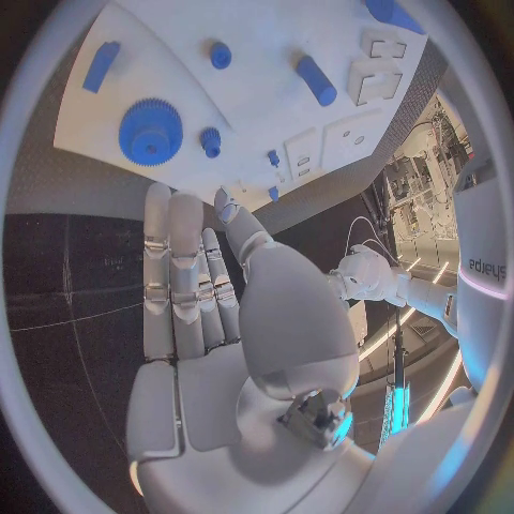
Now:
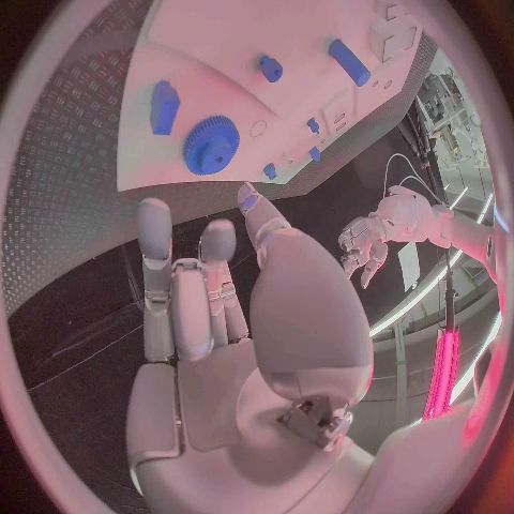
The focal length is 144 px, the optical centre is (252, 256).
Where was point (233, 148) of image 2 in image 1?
[174, 145]
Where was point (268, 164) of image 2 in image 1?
[218, 186]
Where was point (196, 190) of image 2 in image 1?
[133, 183]
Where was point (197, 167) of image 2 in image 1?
[127, 149]
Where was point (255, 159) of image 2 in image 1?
[203, 173]
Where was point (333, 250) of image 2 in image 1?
hidden
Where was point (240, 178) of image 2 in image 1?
[185, 190]
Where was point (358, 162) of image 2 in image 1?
[318, 220]
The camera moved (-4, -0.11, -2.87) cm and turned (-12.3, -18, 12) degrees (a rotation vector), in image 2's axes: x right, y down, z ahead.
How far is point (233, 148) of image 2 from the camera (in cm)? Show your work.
In image 1: (174, 145)
Lens distortion: too large to triangulate
Estimated depth ≈ 13.9 cm
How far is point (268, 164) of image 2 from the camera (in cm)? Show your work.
In image 1: (218, 186)
Lens distortion: too large to triangulate
Estimated depth ≈ 24.3 cm
